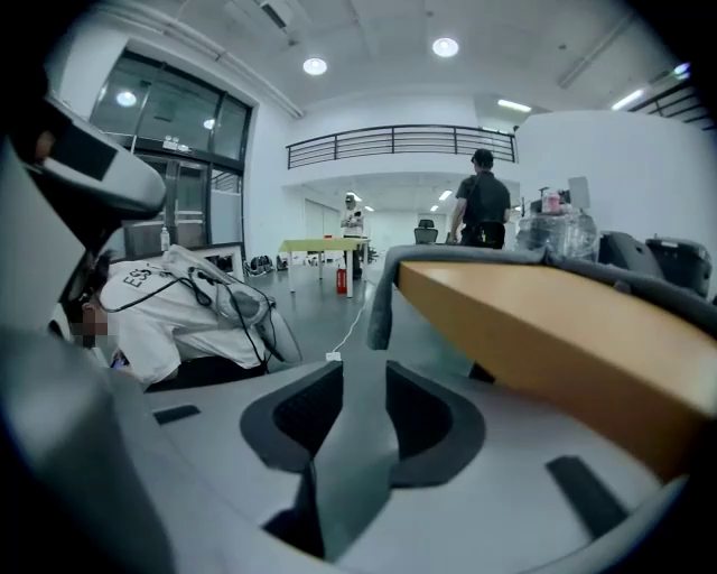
Based on this photo, what's the distance between pixel (x=271, y=132) and pixel (x=512, y=233)? (Unit: meters) Just the number.
6.79
Based on this photo, what's the distance between pixel (x=447, y=186) and pixel (x=412, y=218)? (Unit: meters) Just the number.
3.08
Based on this photo, what's the distance between pixel (x=303, y=303) and pixel (x=355, y=188)? (Unit: meters) Just the number.
4.46
which is nearer, pixel (x=495, y=147) or pixel (x=271, y=132)
pixel (x=495, y=147)
Looking at this photo, is pixel (x=447, y=186) or pixel (x=412, y=218) farther from where the picture was taken?
pixel (x=412, y=218)
Does pixel (x=512, y=233) lie beyond 1 m of the camera? Yes or no?
Yes.
